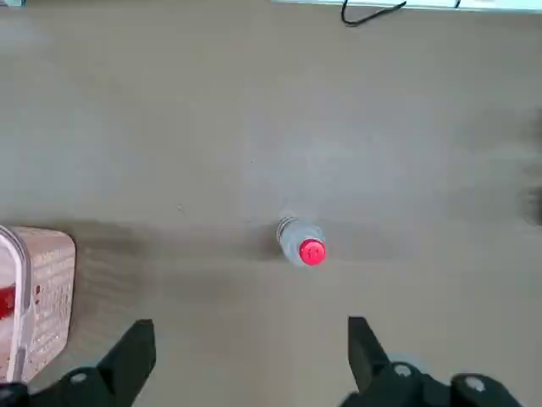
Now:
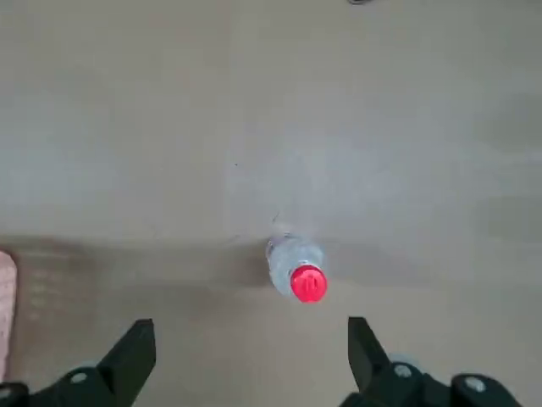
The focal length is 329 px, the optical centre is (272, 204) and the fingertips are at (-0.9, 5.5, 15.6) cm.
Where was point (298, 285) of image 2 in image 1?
[304, 253]
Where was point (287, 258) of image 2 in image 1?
[295, 234]
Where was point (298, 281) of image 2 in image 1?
[304, 250]
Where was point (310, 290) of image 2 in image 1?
[313, 257]
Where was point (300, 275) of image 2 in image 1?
[305, 246]
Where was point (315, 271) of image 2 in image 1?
[317, 243]
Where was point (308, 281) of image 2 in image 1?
[312, 250]
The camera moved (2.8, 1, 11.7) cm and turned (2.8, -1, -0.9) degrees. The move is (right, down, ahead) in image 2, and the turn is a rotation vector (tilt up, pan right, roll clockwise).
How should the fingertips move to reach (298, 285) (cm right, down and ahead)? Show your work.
In image 1: (304, 253)
Lens distortion: small
Corrected for the turn = (304, 253) rotated by (-2.8, 1, 0.9) degrees = (309, 270)
Disparity in y = 270 - 285 = -15 px
Pixels from centre = 270 - 204 = 66 px
Depth = (focal length × move down - pixels from centre × move ahead) / disparity = (329 × 1 - 66 × 11.7) / (-15) = (329 - 772.2) / (-15) = -443.2 / (-15) = 29.5 cm
Right of the camera = (x - centre x) × depth / focal length = (298 - 272) × 29.5 / 329 = 2.3 cm
Down from the camera = (y - centre y) × depth / focal length = (285 - 204) × 29.5 / 329 = 7.3 cm
Offset = (right, down, depth) - fingertips = (2.3, 7.3, 29.5) - (-0.9, 5.5, 15.6) = (3.2, 1.8, 13.9) cm
If I closed now, would that point be between the fingertips? no
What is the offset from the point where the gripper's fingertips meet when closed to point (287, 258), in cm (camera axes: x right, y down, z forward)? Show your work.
In image 1: (295, 234)
Lens distortion: small, but the parallax is too slight for a reliable depth
Depth ≈ 38.1 cm
Right of the camera = (x - centre x) × depth / focal length = (287 - 272) × 38.1 / 329 = 1.7 cm
Down from the camera = (y - centre y) × depth / focal length = (258 - 204) × 38.1 / 329 = 6.3 cm
Offset = (right, down, depth) - fingertips = (1.7, 6.3, 38.1) - (-0.9, 5.5, 15.6) = (2.6, 0.8, 22.5) cm
If I closed now, would that point be between the fingertips? no
